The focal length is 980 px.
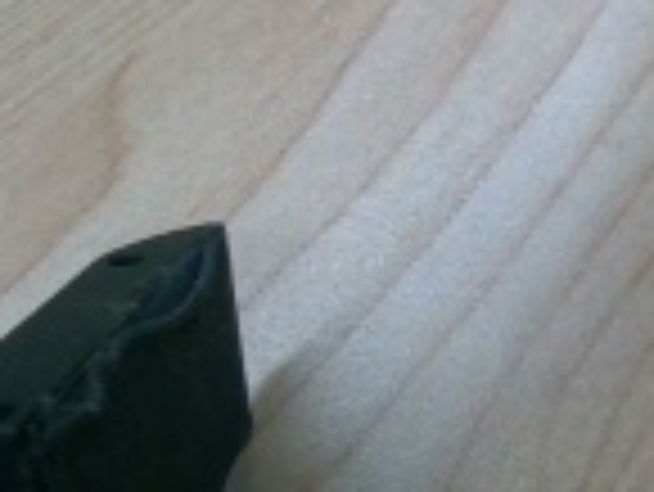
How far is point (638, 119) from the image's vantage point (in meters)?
0.12

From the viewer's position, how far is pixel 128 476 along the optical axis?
73 mm

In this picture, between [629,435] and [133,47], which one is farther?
[133,47]

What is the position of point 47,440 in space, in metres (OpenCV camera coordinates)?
(-0.017, 0.012, 0.065)

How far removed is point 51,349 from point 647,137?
2.84 inches

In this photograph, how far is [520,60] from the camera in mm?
122

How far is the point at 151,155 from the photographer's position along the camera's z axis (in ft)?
0.41

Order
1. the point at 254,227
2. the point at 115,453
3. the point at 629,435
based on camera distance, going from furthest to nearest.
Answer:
the point at 254,227 → the point at 629,435 → the point at 115,453

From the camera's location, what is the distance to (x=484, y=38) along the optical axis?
0.12 metres

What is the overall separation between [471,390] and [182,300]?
0.04m

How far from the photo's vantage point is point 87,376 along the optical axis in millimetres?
71

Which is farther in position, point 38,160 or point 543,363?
point 38,160

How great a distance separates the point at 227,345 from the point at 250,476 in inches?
0.80

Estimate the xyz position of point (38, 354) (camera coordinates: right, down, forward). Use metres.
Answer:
(-0.019, 0.008, 0.073)

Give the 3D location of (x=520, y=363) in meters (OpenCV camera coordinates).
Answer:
(0.021, 0.013, 0.104)

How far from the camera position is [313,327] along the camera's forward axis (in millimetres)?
111

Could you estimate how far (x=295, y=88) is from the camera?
126 millimetres

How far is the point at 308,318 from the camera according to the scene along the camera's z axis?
111 mm

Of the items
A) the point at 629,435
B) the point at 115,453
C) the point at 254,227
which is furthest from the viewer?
the point at 254,227

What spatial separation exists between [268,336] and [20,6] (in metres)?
0.06

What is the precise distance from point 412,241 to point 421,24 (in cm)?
3.1

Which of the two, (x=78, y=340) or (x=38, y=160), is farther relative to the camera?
(x=38, y=160)
